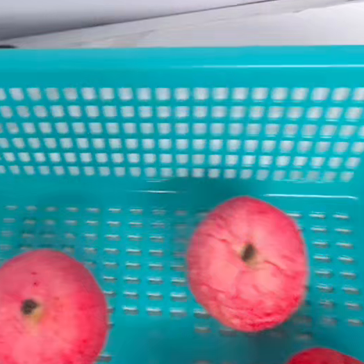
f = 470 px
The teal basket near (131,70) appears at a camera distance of 247 millimetres.
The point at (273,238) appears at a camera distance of 248 millimetres.
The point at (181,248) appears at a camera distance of 314 millimetres.
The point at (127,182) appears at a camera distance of 323 millimetres.
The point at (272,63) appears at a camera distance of 246 millimetres.
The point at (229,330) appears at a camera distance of 295 millimetres.
